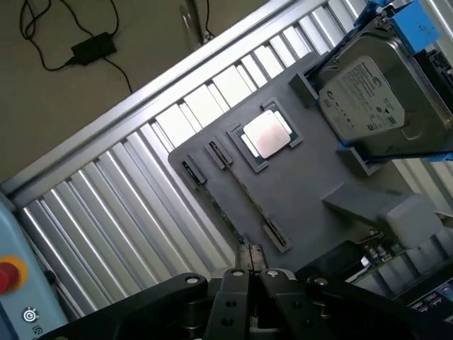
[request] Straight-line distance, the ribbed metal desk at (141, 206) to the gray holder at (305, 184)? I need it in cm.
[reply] 19
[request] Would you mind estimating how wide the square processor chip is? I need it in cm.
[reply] 5
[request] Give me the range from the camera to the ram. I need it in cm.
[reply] 32
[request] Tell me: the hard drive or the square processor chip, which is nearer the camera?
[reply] hard drive
